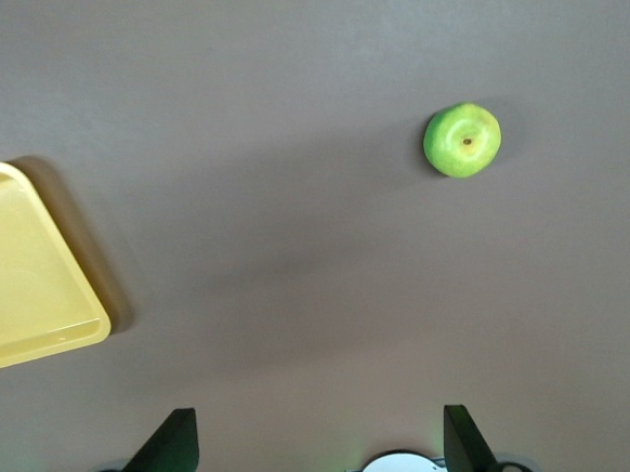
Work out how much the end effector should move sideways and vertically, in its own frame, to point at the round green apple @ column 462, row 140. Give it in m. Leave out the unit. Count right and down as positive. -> 0.133, -0.154
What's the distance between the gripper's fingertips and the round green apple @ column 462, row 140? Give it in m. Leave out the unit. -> 0.358
